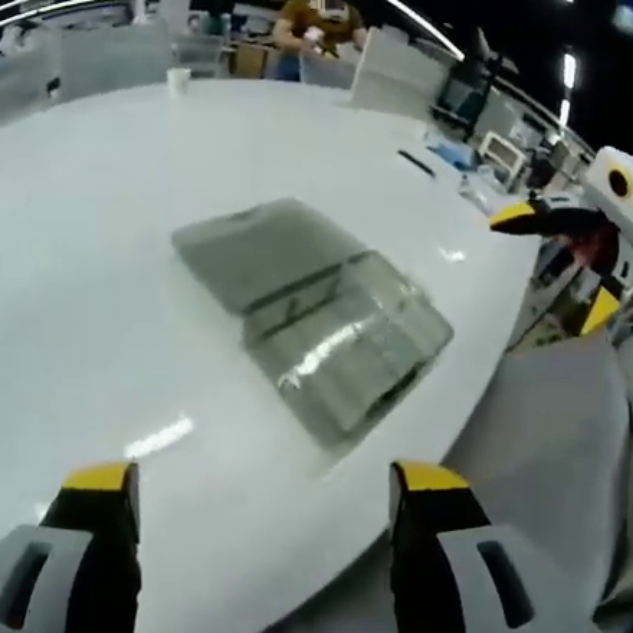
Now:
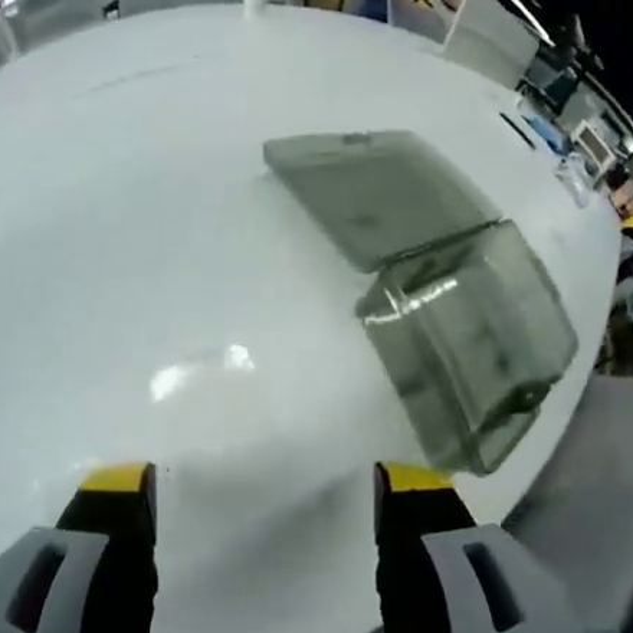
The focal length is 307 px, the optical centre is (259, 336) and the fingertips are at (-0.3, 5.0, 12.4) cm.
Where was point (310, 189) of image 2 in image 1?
[204, 262]
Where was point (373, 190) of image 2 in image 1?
[254, 255]
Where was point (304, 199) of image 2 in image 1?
[199, 271]
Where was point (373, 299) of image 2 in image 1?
[248, 337]
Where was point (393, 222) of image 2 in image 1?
[266, 275]
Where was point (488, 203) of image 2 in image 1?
[353, 241]
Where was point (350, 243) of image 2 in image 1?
[228, 300]
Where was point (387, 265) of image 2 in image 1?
[253, 310]
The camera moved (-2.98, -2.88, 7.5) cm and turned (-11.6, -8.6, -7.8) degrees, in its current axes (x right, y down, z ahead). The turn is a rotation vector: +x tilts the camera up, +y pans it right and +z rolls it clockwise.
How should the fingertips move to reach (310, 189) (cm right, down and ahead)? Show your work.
In image 1: (204, 262)
Lens distortion: too large to triangulate
Estimated depth ≈ 17.0 cm
Right of the camera ≈ 3.0 cm
Down from the camera ≈ -9.0 cm
Offset = (right, down, depth) − fingertips = (3.0, -9.0, 17.0) − (-0.3, 5.0, 12.4) = (3.3, -14.0, 4.6) cm
Between the fingers? no
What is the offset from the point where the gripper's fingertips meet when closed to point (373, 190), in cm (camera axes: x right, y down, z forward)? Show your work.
In image 1: (254, 255)
Lens distortion: too large to triangulate
Estimated depth ≈ 18.9 cm
Right of the camera ≈ 8.0 cm
Down from the camera ≈ -10.3 cm
Offset = (right, down, depth) − fingertips = (8.0, -10.3, 18.9) − (-0.3, 5.0, 12.4) = (8.3, -15.3, 6.5) cm
Between the fingers? no
